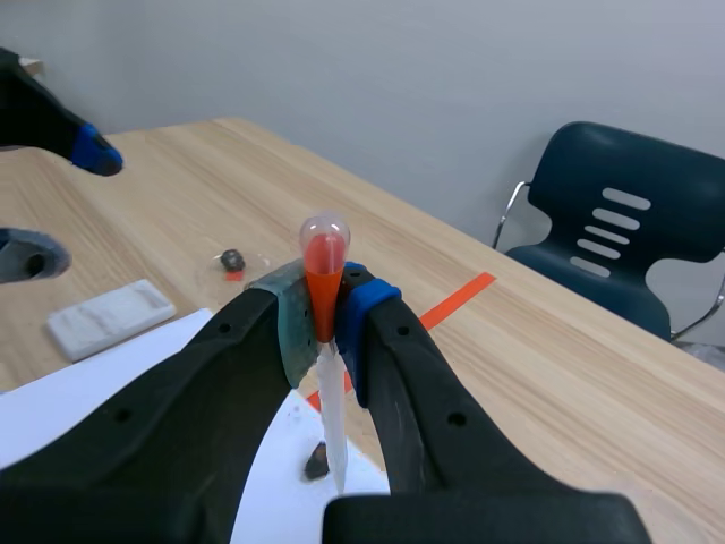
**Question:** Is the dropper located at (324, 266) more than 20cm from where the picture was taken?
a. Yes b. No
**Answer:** b. No

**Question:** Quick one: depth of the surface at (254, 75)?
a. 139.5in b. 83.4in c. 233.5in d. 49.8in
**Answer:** d. 49.8in

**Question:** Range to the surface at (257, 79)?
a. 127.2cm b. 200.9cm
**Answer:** a. 127.2cm

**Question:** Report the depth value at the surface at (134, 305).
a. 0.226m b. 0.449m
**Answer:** b. 0.449m

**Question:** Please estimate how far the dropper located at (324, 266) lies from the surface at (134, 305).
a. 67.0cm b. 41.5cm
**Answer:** b. 41.5cm

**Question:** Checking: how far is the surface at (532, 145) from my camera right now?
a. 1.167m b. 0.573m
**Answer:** a. 1.167m

